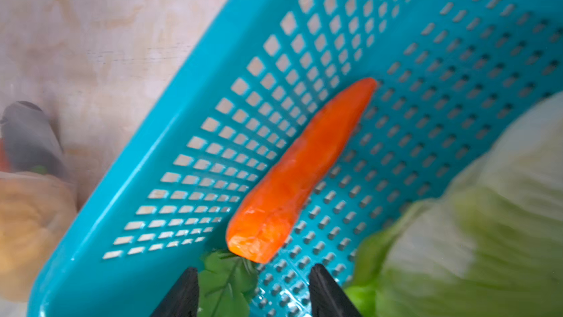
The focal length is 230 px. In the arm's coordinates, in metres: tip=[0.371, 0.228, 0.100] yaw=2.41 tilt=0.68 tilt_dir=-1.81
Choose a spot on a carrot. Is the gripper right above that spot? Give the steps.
Carrot: at (265, 216)
Spot straight below the gripper: (282, 240)
Error right in the picture ~ -0.010 m
Error up in the picture ~ 0.014 m
Picture right, in the arm's axes = (cos(yaw), sin(yaw)) = (cos(2.41), sin(2.41)) = (-0.744, 0.668)
Picture up, in the arm's axes = (-sin(yaw), cos(yaw)) = (-0.668, -0.744)
Move = error right * picture right + error up * picture up = -0.010 * (-0.744, 0.668) + 0.014 * (-0.668, -0.744) = (-0.002, -0.017) m
Target = tip + move = (0.371, 0.228) + (-0.002, -0.017) = (0.369, 0.211) m
Length of the move = sqrt((-0.002)**2 + (-0.017)**2) = 0.017 m
Lined up (within 0.02 m)? 0.017 < 0.02, so yes
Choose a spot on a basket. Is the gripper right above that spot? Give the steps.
Basket: at (464, 31)
Spot straight below the gripper: (282, 240)
Error right in the picture ~ 0.116 m
Error up in the picture ~ 0.124 m
Picture right, in the arm's axes = (cos(yaw), sin(yaw)) = (cos(2.41), sin(2.41)) = (-0.744, 0.668)
Picture up, in the arm's axes = (-sin(yaw), cos(yaw)) = (-0.668, -0.744)
Move = error right * picture right + error up * picture up = 0.116 * (-0.744, 0.668) + 0.124 * (-0.668, -0.744) = (-0.169, -0.015) m
Target = tip + move = (0.371, 0.228) + (-0.169, -0.015) = (0.202, 0.213) m
Length of the move = sqrt((-0.169)**2 + (-0.015)**2) = 0.170 m
Lined up (within 0.02 m)? 0.170 >= 0.02, so no
